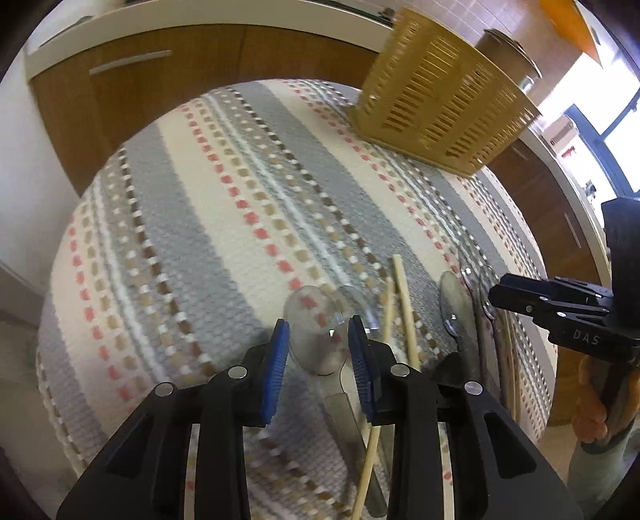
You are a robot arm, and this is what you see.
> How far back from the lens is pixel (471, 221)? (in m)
0.233 m
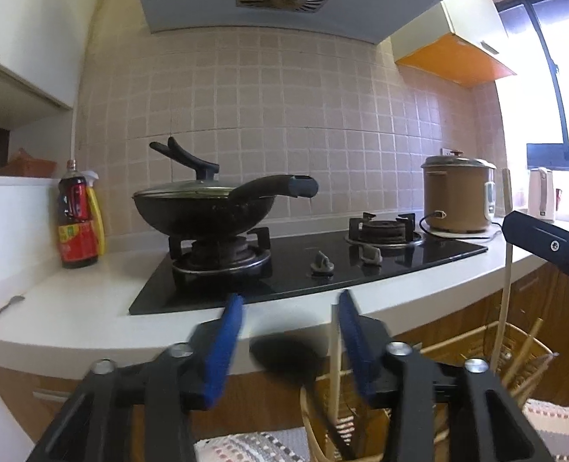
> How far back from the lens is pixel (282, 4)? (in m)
0.593 m
